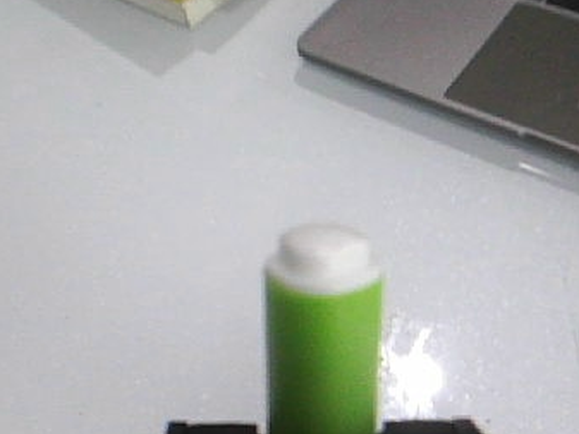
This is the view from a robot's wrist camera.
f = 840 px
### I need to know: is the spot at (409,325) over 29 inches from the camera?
no

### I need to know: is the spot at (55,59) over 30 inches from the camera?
no

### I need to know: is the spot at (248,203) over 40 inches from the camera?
no

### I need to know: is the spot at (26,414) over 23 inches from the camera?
no

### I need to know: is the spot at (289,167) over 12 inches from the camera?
yes

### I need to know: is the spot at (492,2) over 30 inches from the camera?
no

